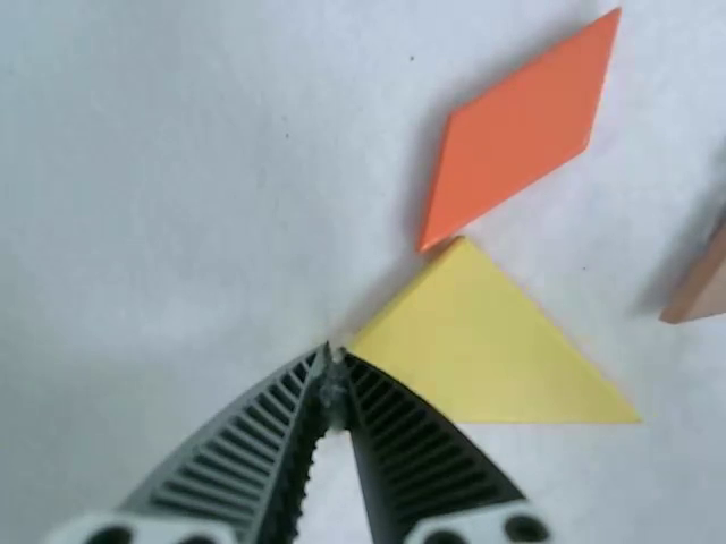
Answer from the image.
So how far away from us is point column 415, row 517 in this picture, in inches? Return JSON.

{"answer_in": 3.3}

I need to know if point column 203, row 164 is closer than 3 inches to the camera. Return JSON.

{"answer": false}

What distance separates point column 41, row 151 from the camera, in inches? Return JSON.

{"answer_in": 5.3}

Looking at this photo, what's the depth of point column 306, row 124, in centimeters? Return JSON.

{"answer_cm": 13.3}

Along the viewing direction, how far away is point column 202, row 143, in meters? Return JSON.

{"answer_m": 0.134}

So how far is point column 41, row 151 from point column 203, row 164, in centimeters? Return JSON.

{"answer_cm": 4.2}

